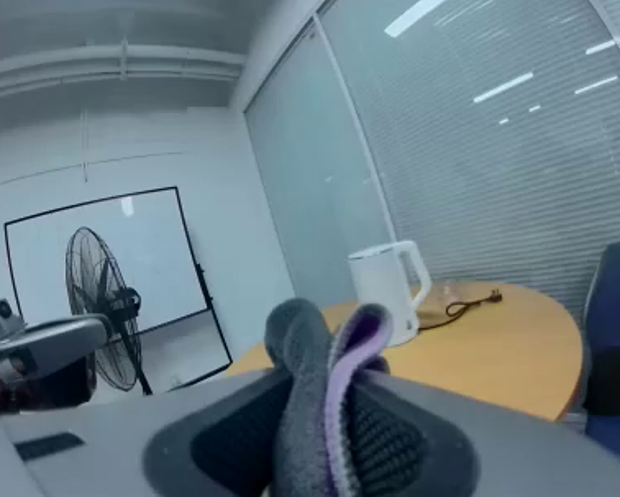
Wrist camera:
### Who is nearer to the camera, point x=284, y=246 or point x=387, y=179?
point x=387, y=179

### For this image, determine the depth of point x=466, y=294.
approx. 2.5 feet

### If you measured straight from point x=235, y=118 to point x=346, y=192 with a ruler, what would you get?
approx. 5.0 feet

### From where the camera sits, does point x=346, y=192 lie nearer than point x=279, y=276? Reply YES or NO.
YES

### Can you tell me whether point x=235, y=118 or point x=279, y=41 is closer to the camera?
point x=279, y=41

